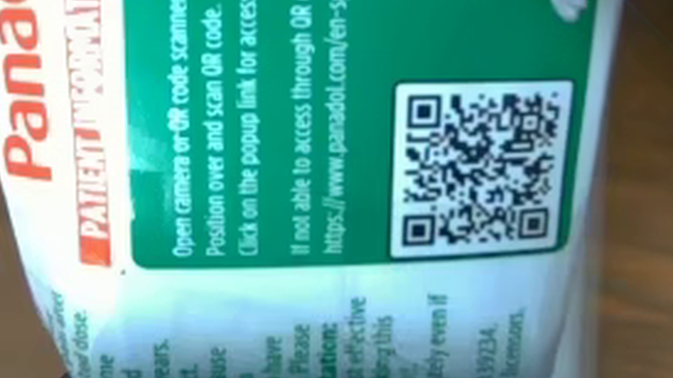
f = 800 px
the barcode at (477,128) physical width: 1.4cm
